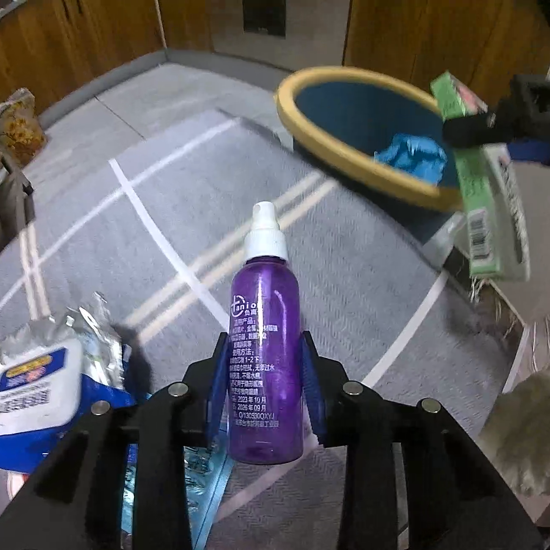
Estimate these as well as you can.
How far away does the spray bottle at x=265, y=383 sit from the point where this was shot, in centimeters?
9.2 cm

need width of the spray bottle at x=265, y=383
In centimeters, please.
2.9 cm

